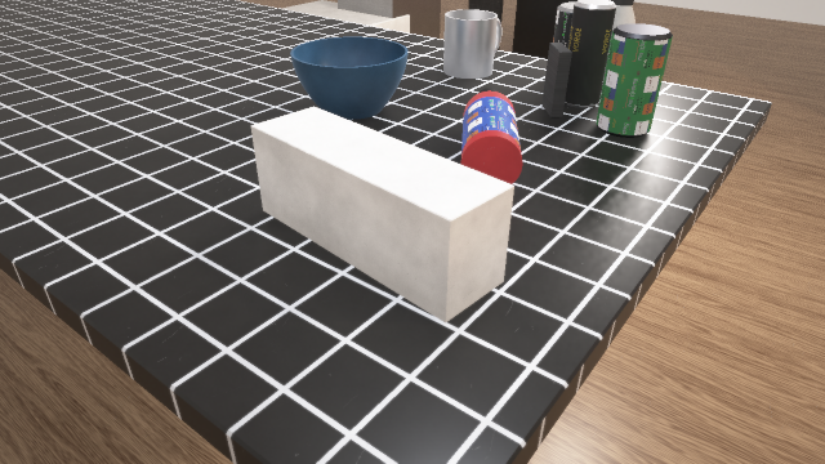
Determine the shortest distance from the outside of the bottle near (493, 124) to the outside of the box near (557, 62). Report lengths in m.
0.07
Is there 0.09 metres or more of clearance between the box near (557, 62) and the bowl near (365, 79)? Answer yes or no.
yes
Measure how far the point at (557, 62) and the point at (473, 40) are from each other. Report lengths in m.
0.19
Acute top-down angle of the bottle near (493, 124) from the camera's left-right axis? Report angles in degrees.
85
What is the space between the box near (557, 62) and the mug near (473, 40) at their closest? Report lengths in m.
0.14
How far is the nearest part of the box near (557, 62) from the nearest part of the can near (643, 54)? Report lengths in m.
0.04
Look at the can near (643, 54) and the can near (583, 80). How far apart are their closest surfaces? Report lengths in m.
0.04
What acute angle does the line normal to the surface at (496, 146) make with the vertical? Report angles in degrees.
90
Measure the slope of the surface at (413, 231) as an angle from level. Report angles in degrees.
90
